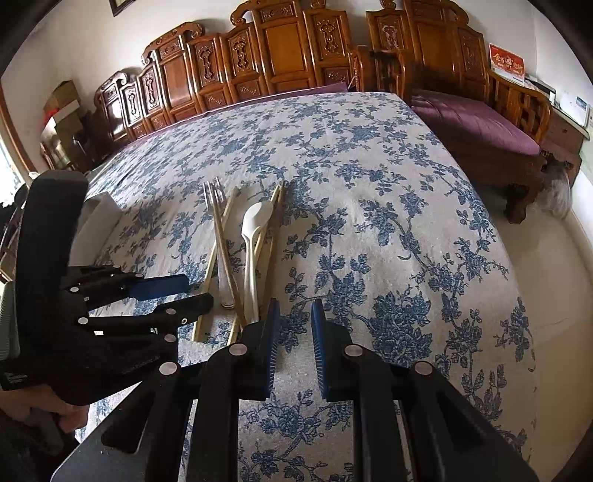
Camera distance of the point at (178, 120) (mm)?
Approximately 1175 mm.
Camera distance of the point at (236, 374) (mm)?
Approximately 67 mm.
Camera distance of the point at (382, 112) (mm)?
Approximately 375 mm.
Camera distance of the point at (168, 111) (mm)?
Approximately 1137 mm.
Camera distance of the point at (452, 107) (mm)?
Approximately 579 mm.
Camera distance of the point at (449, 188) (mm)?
Approximately 216 mm.
